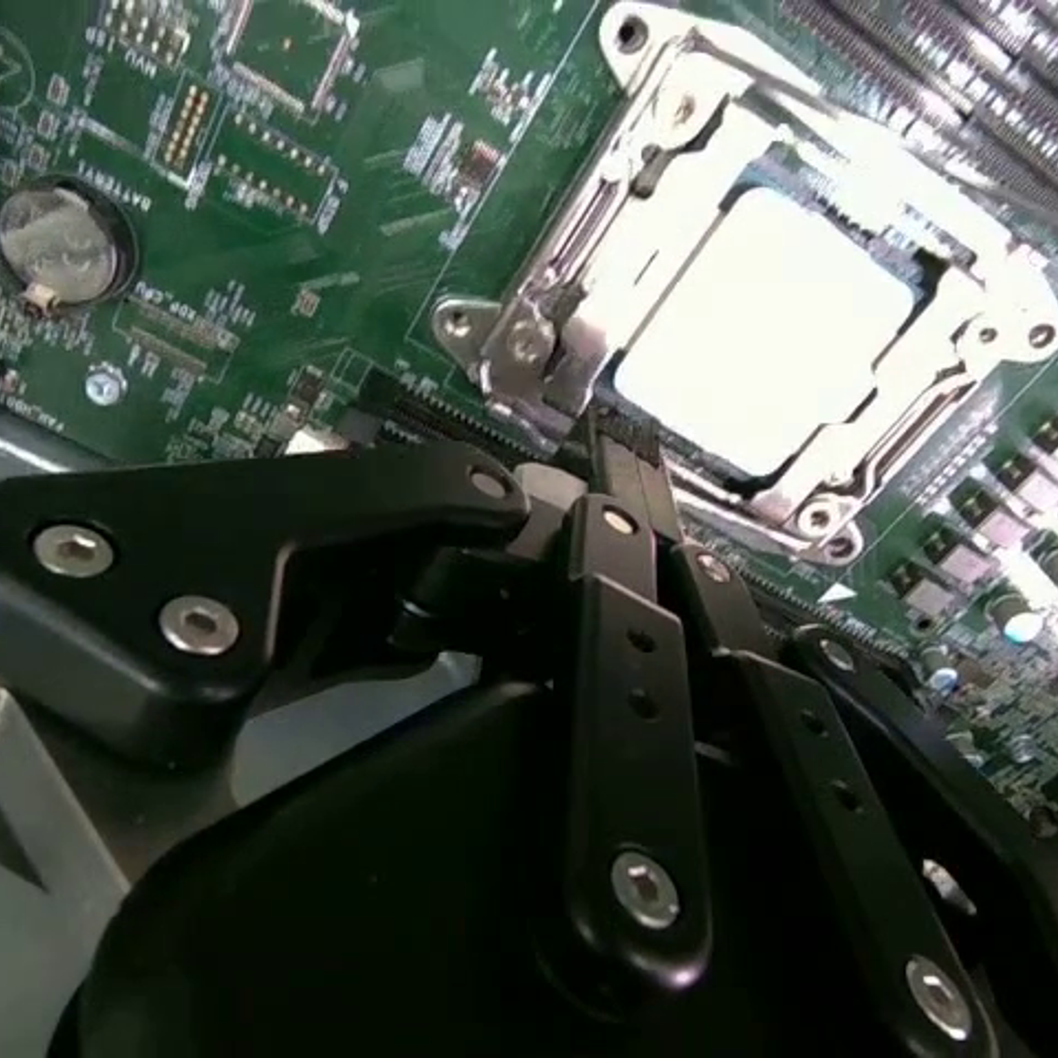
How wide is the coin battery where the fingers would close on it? 23 millimeters
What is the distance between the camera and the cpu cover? 159 millimeters
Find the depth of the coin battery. 149 millimeters
